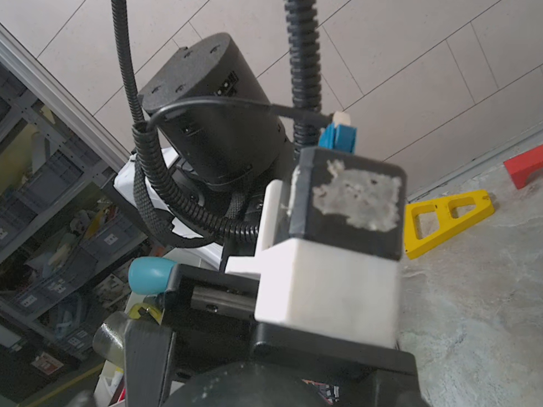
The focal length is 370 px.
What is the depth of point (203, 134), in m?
0.189
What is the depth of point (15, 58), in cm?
61.1
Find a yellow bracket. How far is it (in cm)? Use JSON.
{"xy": [452, 225], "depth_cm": 53.1}
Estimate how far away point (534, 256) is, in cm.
44.5
